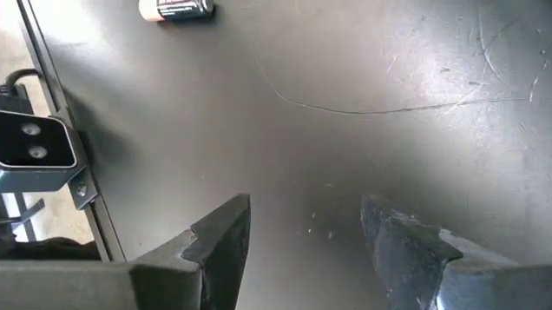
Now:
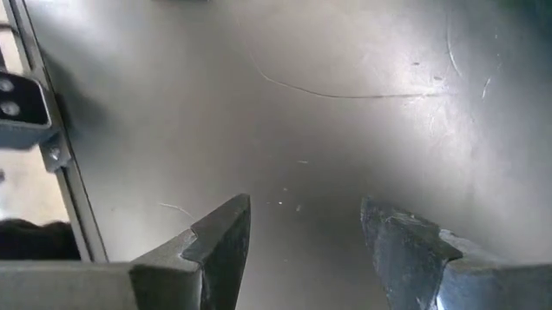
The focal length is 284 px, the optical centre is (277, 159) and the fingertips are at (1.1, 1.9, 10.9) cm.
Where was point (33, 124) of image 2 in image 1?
[59, 166]
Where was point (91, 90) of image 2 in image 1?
[113, 125]
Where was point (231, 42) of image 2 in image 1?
[245, 64]
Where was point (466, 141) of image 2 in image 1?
[516, 150]
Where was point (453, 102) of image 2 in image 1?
[495, 108]
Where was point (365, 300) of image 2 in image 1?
out of view
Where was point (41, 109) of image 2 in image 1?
[66, 149]
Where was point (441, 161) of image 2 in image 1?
[487, 175]
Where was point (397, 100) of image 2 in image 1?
[429, 111]
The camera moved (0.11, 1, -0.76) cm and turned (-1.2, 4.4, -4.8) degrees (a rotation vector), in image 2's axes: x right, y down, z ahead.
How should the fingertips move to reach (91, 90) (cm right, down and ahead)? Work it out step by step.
In image 1: (113, 125)
Lens distortion: small
Corrected for the turn = (113, 125) rotated by (1.2, -4.4, 4.8) degrees = (86, 102)
Disparity in y = 102 − 90 = 12 px
Pixels from centre = 102 − 159 = -57 px
Depth = (focal length × move down − pixels from centre × move ahead) ÷ disparity = (284 × 1 − (-57) × (-0.76)) ÷ 12 = (284 − 43.32) ÷ 12 = 240.68 ÷ 12 = 20.1 cm
Right of the camera ≈ -13.4 cm
Down from the camera ≈ -4.9 cm
From the fingertips = (right, down, depth) − fingertips = (-13.4, -4.9, 20.1) − (1.1, 1.9, 10.9) = (-14.5, -6.8, 9.2) cm
Between the fingers? no
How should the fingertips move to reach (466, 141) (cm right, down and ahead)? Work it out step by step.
In image 1: (516, 150)
Lens distortion: small
Corrected for the turn = (516, 150) rotated by (1.2, -4.4, 4.8) degrees = (481, 163)
Disparity in y = 163 − 141 = 22 px
Pixels from centre = 163 − 159 = 4 px
Depth = (focal length × move down − pixels from centre × move ahead) ÷ disparity = (284 × 1 − 4 × (-0.76)) ÷ 22 = (284 − (-3.04)) ÷ 22 = 287.04 ÷ 22 = 13.0 cm
Right of the camera ≈ 8.8 cm
Down from the camera ≈ -0.9 cm
From the fingertips = (right, down, depth) − fingertips = (8.8, -0.9, 13.0) − (1.1, 1.9, 10.9) = (7.7, -2.8, 2.1) cm
Between the fingers? no
